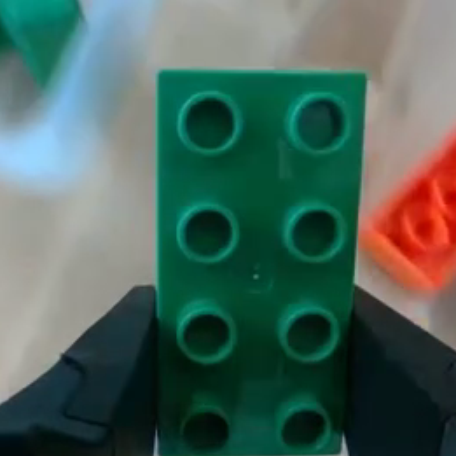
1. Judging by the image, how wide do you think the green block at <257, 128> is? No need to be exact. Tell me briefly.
About 3 cm.
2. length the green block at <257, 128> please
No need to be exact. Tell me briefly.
It measures roughly 6 cm.
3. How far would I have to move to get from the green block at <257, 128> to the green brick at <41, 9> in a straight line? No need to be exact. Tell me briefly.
Estimated: 12 cm.
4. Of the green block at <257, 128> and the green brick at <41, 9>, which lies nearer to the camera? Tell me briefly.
Pretty sure it's the green block.
